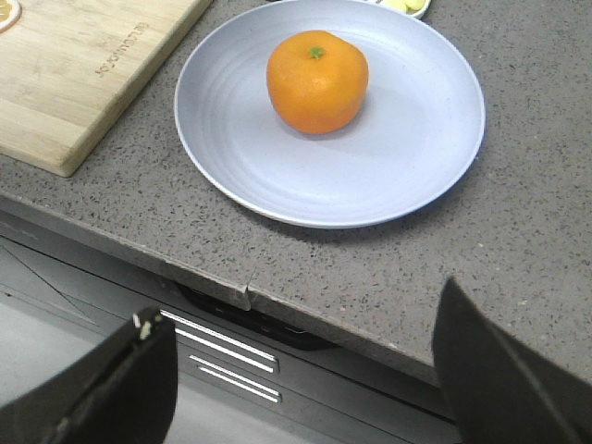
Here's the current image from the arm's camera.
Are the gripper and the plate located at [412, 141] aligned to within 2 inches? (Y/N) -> N
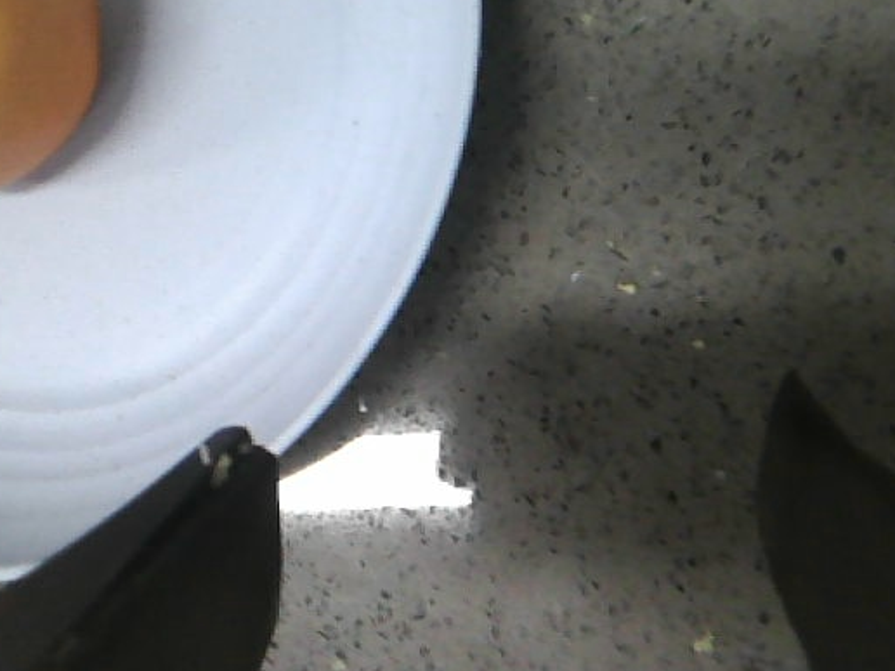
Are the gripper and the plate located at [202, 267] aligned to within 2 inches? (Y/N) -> N
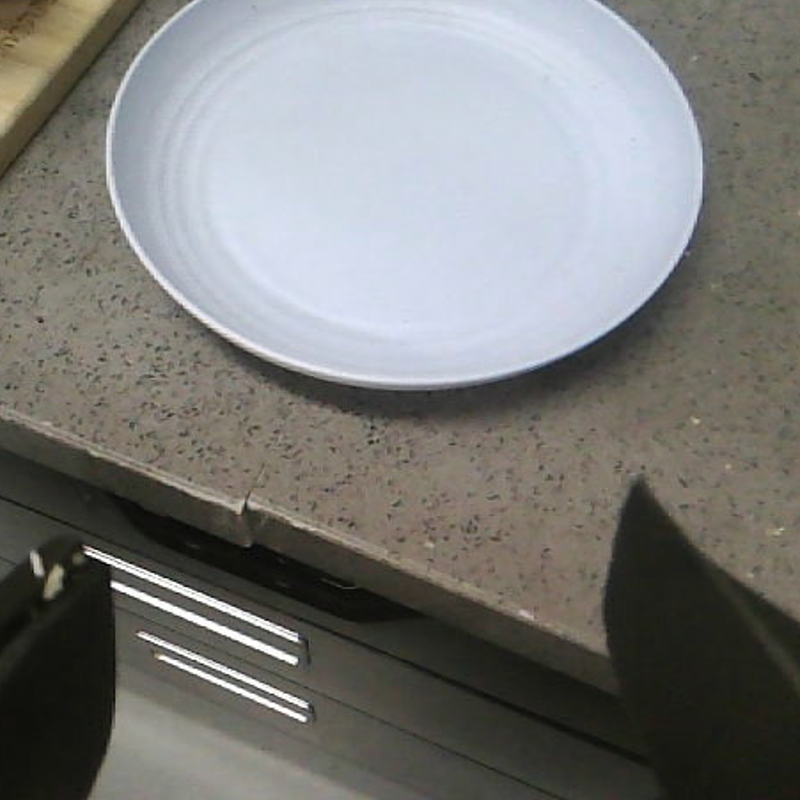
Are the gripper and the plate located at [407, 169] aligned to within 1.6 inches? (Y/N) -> Y
